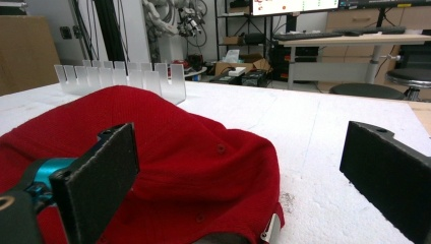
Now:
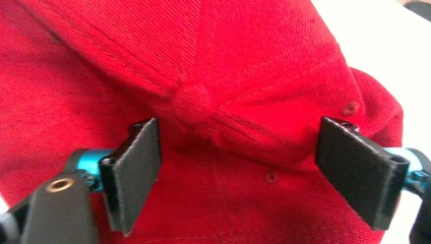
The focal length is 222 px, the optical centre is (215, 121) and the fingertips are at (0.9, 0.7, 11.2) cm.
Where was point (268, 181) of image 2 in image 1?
[198, 221]
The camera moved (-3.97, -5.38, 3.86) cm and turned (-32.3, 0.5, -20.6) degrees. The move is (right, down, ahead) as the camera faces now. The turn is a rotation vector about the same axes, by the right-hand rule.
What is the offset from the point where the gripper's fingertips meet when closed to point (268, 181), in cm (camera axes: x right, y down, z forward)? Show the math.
Same point in image 1: (198, 221)
Lens distortion: small
Without the rotation = (198, 221) rotated by (32.3, -0.5, 20.6) degrees = (187, 80)
Shift in y = 80 − 181 = -101 px
Pixels from centre = 80 − 121 = -41 px
Depth = (focal length × move down − pixels from centre × move ahead) / shift = (222 × (-5.38) − (-41) × 3.86) / (-101) = (-1194.36 − (-158.26)) / (-101) = -1036.1 / (-101) = 10.3 cm
Right of the camera = (x − centre x) × depth / focal length = (268 − 215) × 10.3 / 222 = 2.5 cm
Down from the camera = (y − centre y) × depth / focal length = (181 − 121) × 10.3 / 222 = 2.8 cm
Offset = (right, down, depth) − fingertips = (2.5, 2.8, 10.3) − (0.9, 0.7, 11.2) = (1.6, 2.1, -0.9) cm
Between the fingers? maybe
